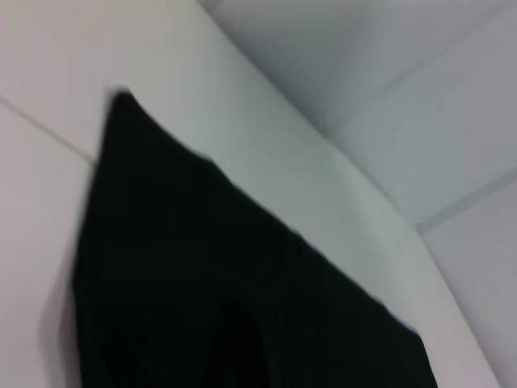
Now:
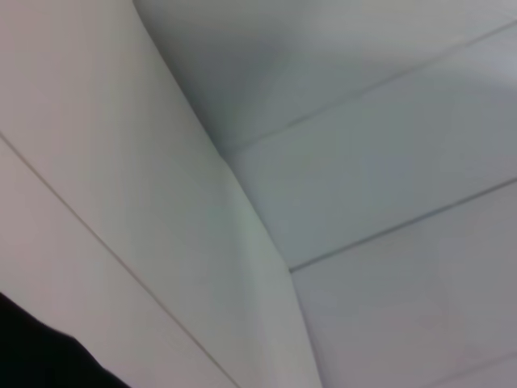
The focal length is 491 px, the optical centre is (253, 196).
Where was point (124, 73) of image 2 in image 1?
[212, 80]
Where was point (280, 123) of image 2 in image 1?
[377, 84]
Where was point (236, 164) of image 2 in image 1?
[339, 137]
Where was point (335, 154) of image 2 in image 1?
[445, 102]
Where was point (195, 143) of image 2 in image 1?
[293, 128]
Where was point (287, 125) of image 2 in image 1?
[385, 85]
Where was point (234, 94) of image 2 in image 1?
[322, 68]
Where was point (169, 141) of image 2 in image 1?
[268, 134]
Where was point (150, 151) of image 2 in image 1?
[253, 151]
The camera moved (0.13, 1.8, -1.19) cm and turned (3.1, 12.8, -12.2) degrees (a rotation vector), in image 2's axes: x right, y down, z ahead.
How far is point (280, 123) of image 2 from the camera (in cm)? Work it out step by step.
Match in image 1: (377, 84)
Lens distortion: small
Without the rotation = (377, 84) rotated by (-3.1, -12.8, 12.2) degrees = (282, 131)
Disparity in y = 131 - 123 = 8 px, too small to triangulate
Estimated depth ≈ 100.0 cm
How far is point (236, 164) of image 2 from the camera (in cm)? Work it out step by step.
Match in image 1: (339, 137)
Lens distortion: small
Without the rotation = (339, 137) rotated by (-3.1, -12.8, 12.2) degrees = (237, 172)
Disparity in y = 172 - 164 = 8 px, too small to triangulate
Estimated depth ≈ 104.7 cm
